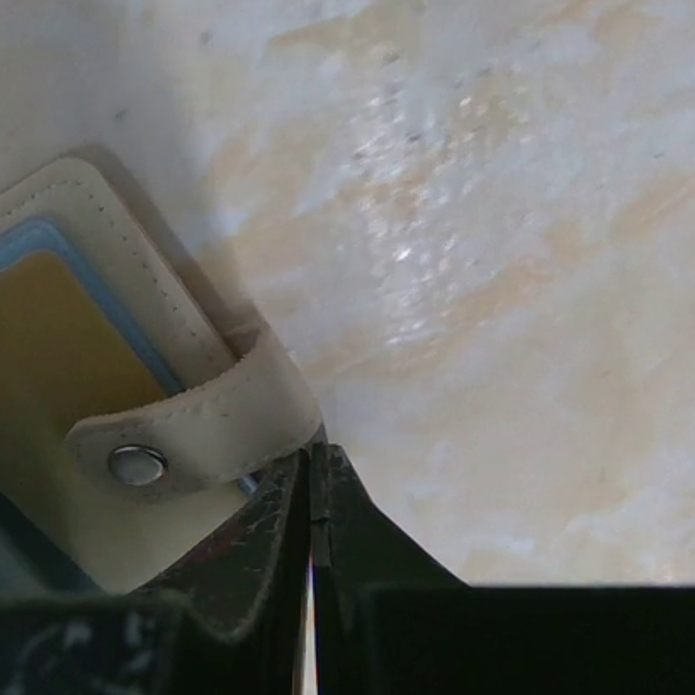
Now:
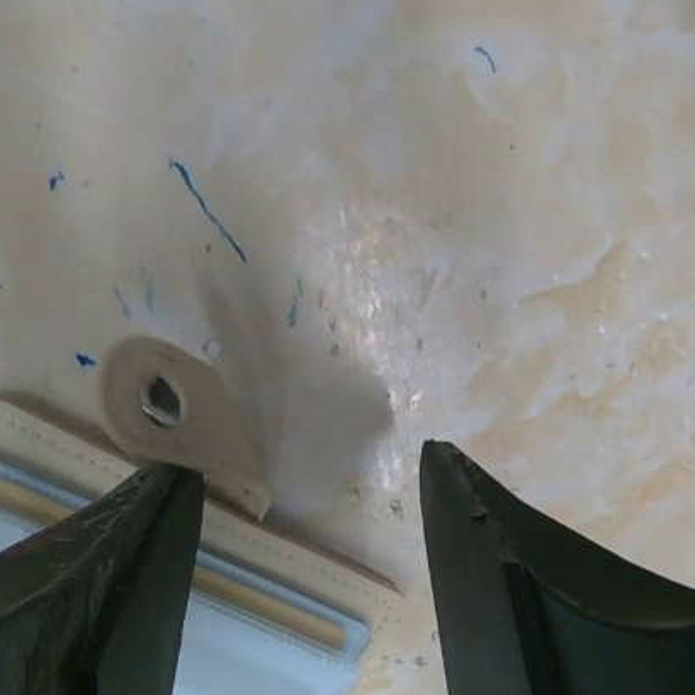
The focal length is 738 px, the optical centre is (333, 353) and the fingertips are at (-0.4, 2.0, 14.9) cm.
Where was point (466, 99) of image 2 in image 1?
out of view
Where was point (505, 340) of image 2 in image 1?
[251, 106]
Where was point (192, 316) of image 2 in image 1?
out of view
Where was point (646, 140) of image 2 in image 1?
out of view
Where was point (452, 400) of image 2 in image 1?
[185, 196]
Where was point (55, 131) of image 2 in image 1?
out of view
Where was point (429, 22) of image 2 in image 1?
out of view
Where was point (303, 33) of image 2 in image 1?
out of view
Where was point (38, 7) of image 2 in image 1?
out of view
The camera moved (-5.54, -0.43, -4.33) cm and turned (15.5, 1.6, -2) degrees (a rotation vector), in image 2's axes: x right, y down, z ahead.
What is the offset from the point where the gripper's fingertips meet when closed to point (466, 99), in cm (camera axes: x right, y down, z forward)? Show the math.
In image 1: out of view, so can't triangulate
Depth ≈ 15.4 cm
Right of the camera = (x - centre x) × depth / focal length = (466 - 333) × 15.4 / 738 = 2.8 cm
Down from the camera = (y - centre y) × depth / focal length = (99 - 353) × 15.4 / 738 = -5.3 cm
From the fingertips = (right, down, depth) - fingertips = (2.8, -5.3, 15.4) - (-0.4, 2.0, 14.9) = (3.2, -7.3, 0.5) cm
If I closed now, would that point be between the fingertips? no
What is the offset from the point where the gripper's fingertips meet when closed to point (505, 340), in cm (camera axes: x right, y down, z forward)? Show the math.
In image 1: (251, 106)
Lens distortion: small
Corrected for the turn = (251, 106) rotated by (-15.5, -1.6, 2) degrees = (240, 311)
Shift in x = 240 - 505 = -265 px
Pixels from centre = 240 - 333 = -93 px
Depth = (focal length × move right - pixels from centre × move ahead) / shift = (738 × (-5.54) - (-93) × (-4.33)) / (-265) = (-4088.52 - 402.69) / (-265) = -4491.21 / (-265) = 16.9 cm
Right of the camera = (x - centre x) × depth / focal length = (505 - 333) × 16.9 / 738 = 3.9 cm
Down from the camera = (y - centre y) × depth / focal length = (340 - 353) × 16.9 / 738 = -0.3 cm
From the fingertips = (right, down, depth) - fingertips = (3.9, -0.3, 16.9) - (-0.4, 2.0, 14.9) = (4.3, -2.3, 2.0) cm
If I closed now, would that point be between the fingertips? no
